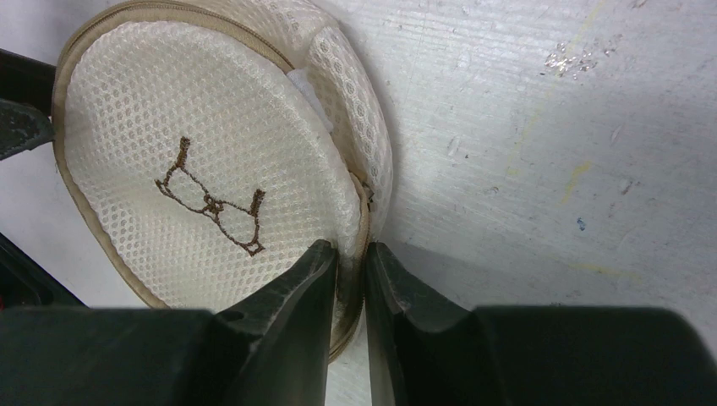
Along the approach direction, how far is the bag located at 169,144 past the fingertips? 3.8 centimetres
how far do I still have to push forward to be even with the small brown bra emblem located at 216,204 2.1 centimetres
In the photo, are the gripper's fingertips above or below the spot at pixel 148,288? above
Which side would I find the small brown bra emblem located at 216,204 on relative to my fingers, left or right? left
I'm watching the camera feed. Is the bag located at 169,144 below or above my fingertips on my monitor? above
